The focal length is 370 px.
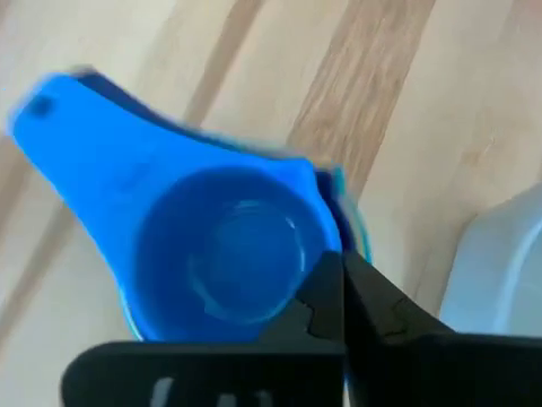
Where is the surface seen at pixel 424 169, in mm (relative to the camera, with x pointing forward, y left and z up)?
(187, -80, 18)

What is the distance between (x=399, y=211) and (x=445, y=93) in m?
0.074

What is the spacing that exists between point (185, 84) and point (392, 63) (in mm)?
113

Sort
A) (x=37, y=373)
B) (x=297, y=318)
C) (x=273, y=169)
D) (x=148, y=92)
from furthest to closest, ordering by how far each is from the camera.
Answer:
(x=148, y=92) → (x=37, y=373) → (x=273, y=169) → (x=297, y=318)

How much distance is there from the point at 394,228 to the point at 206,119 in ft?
0.363

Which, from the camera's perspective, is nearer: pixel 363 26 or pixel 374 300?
pixel 374 300

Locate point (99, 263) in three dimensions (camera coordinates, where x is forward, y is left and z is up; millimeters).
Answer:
(175, 78, -28)

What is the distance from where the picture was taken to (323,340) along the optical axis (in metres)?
0.059

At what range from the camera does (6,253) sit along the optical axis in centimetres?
17.5

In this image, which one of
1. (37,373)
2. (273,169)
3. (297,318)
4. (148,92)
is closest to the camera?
(297,318)

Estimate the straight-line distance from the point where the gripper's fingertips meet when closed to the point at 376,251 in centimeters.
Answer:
7.7

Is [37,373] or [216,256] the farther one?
[37,373]

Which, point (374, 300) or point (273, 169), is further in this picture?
point (273, 169)

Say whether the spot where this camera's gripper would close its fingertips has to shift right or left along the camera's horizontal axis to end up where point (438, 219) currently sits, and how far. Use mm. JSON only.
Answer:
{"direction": "right", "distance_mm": 66}

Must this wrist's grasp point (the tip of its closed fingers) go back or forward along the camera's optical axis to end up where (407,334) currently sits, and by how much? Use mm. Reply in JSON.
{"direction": "back", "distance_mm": 48}

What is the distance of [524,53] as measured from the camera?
0.202 m

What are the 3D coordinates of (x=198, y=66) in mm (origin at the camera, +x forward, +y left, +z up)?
(198, 38, 72)

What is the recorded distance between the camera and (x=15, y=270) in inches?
6.85

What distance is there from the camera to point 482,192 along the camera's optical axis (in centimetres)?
18.4

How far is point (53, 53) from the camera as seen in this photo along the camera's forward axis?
0.198 meters

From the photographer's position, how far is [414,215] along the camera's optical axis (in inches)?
7.14

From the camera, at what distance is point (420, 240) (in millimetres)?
179

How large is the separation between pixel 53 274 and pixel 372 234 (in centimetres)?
15.0

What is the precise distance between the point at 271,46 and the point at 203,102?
0.049 m

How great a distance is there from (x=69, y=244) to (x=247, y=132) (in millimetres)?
99

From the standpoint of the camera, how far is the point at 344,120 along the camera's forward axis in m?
0.192

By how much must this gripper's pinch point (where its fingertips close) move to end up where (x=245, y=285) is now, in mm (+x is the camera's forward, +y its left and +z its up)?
(22, 28, -9)
